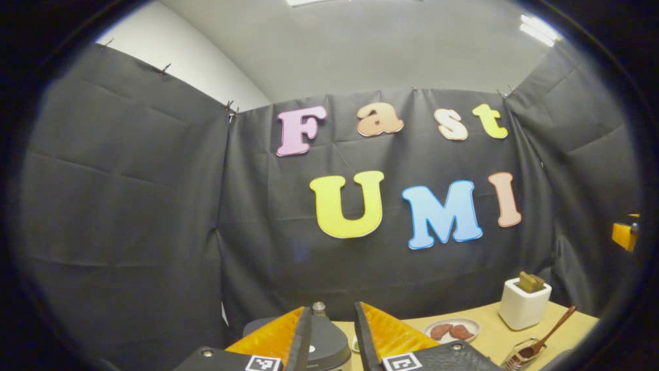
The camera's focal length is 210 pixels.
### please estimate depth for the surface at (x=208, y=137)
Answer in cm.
111.0 centimetres

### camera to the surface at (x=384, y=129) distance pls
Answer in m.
1.067 metres

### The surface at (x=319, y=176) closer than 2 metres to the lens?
yes

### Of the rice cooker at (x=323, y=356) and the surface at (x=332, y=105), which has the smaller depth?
the rice cooker at (x=323, y=356)

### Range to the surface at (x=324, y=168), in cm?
105.2 centimetres

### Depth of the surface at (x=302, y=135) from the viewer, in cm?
116.1 centimetres

